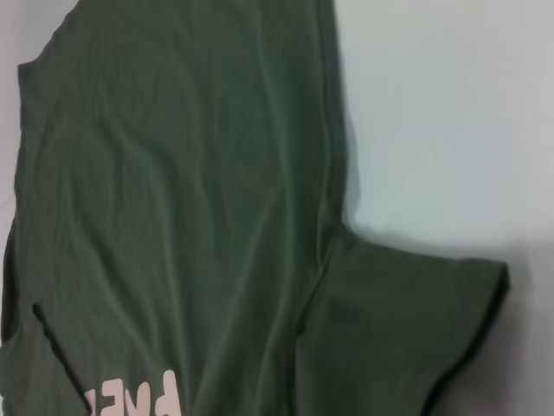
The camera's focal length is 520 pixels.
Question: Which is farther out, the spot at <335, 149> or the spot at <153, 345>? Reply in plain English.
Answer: It's the spot at <153, 345>.

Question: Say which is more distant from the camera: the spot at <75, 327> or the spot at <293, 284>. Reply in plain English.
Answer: My answer is the spot at <75, 327>.

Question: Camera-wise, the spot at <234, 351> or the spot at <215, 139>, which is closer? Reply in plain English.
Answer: Should be the spot at <234, 351>.

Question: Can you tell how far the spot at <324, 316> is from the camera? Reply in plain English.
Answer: The spot at <324, 316> sits about 27.7cm away.

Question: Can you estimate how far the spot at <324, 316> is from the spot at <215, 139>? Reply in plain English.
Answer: About 17.2cm apart.

